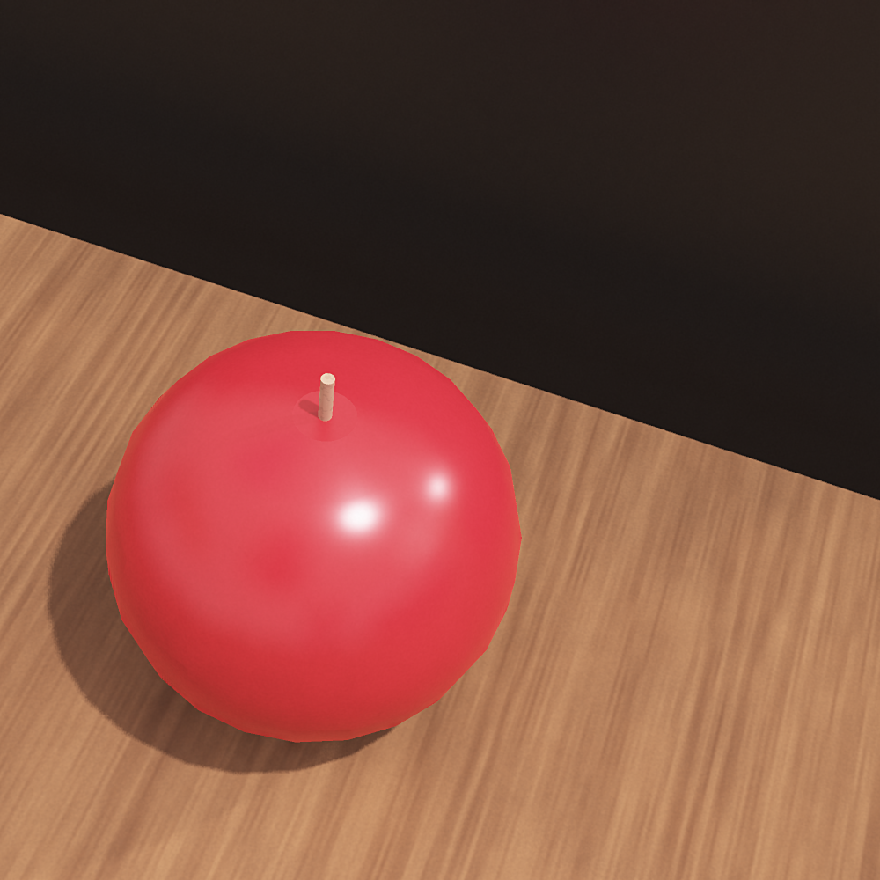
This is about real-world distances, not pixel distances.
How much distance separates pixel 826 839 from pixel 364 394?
13.6cm

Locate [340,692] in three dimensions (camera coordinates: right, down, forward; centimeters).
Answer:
(-1.8, 4.5, 26.3)

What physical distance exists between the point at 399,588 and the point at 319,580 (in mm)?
14

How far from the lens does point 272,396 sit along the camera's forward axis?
26.6 centimetres

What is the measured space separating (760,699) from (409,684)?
0.095 metres

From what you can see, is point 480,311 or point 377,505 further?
point 480,311

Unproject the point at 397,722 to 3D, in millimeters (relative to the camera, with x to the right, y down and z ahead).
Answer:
(-8, 54, 282)

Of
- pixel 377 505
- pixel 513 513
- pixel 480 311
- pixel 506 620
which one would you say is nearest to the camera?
pixel 377 505

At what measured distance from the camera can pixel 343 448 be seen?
0.853ft

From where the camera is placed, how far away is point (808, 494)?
0.361 m

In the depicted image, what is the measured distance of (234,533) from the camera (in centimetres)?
25.4

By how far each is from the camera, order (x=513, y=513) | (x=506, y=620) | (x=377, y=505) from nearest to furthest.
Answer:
(x=377, y=505), (x=513, y=513), (x=506, y=620)

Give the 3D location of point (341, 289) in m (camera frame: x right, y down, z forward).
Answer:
(-0.029, -0.044, 0.426)

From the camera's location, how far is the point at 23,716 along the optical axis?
0.302 m

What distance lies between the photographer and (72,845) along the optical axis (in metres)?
0.287

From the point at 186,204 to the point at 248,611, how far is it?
19.6cm

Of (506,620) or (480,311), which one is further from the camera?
(480,311)

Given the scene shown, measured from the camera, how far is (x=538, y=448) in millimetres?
360

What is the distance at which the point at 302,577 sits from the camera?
253 mm

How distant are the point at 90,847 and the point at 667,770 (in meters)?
0.119

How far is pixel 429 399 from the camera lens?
0.274 meters
